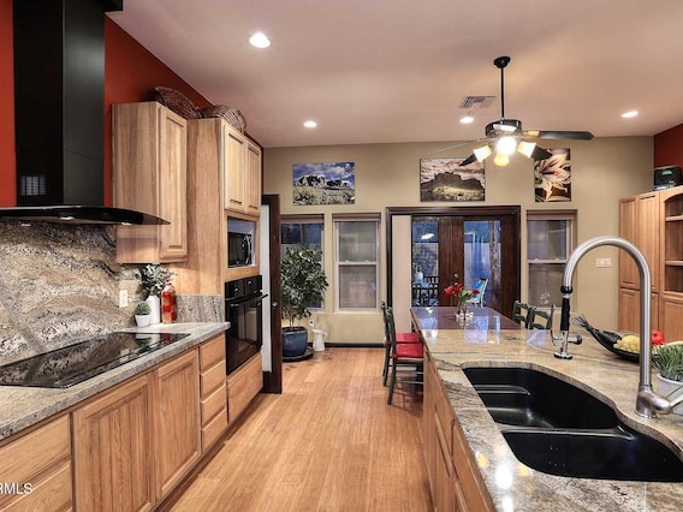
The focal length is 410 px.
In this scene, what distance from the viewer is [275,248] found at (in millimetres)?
4123

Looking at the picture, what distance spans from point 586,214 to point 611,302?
1271 millimetres

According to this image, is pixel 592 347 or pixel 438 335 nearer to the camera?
pixel 592 347

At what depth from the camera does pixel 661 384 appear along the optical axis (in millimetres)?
1308

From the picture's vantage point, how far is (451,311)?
13.7 ft

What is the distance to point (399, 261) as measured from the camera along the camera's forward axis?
6.00 metres

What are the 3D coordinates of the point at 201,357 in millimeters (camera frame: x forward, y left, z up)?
(2650, 913, -661)

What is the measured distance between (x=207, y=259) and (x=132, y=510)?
163cm

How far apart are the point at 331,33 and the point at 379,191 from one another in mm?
3244

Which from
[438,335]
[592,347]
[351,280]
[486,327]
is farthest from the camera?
[351,280]

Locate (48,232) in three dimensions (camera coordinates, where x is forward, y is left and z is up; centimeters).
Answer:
(219, 160, 13)

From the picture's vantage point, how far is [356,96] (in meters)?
4.02

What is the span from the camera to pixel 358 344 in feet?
19.9

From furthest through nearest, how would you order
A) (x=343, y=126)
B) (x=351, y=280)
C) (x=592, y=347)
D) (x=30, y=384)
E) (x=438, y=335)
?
(x=351, y=280)
(x=343, y=126)
(x=438, y=335)
(x=592, y=347)
(x=30, y=384)

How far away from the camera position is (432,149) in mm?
5830

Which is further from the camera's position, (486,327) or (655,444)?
(486,327)

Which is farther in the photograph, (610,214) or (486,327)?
(610,214)

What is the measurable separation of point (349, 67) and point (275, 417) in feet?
9.95

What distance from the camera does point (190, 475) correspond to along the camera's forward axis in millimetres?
2638

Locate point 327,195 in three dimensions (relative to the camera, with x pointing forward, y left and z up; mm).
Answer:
(6004, 206, 887)

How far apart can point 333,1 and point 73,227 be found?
205cm

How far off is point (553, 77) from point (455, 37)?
1.31m

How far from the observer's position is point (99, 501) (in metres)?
1.68
